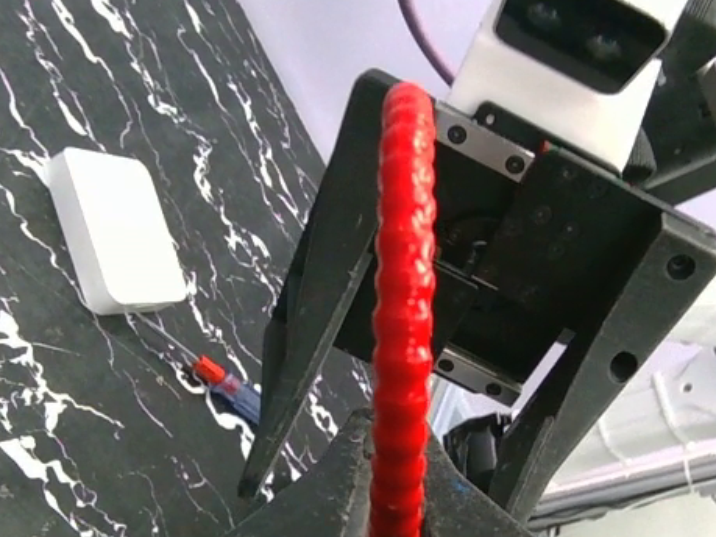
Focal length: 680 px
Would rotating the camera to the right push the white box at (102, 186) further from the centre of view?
yes
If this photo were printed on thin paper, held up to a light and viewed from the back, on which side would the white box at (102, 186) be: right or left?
right
